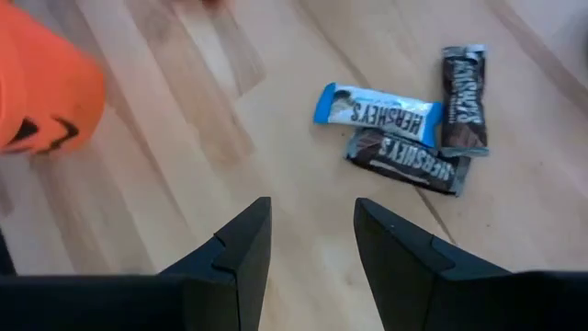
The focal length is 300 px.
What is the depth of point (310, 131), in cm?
24.3
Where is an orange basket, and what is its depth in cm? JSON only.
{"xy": [51, 79], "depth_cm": 23.3}
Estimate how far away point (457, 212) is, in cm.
21.2
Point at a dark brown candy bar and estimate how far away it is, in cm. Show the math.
Position in the image: (464, 136)
Opposite edges: (445, 100), (481, 100)
Apparent size = 481 - 445 = 36 px
Real size ≈ 2.4 cm
Distance = focal length * real size / apparent size = 300 * 2.4 / 36 = 20.0 cm
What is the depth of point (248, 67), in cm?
26.1
